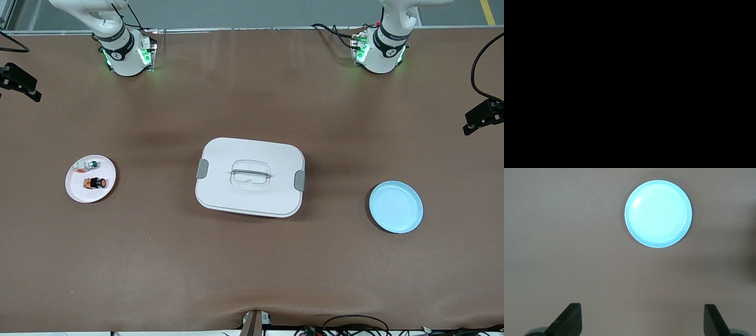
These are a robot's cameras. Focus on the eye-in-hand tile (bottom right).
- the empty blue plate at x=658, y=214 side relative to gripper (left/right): Right.
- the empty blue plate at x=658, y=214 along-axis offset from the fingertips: 43.4 centimeters.
